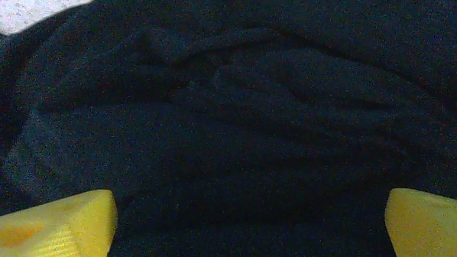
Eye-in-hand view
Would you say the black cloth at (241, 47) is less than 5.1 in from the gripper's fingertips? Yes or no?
yes
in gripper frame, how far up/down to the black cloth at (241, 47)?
up by 1.0 in
